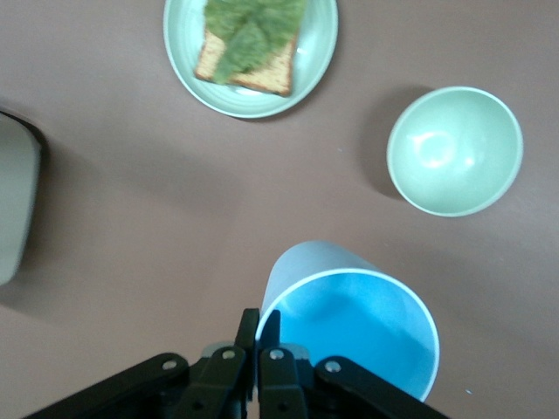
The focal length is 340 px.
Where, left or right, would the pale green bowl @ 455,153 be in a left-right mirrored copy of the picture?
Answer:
left
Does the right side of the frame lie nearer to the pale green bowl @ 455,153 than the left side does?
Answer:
yes
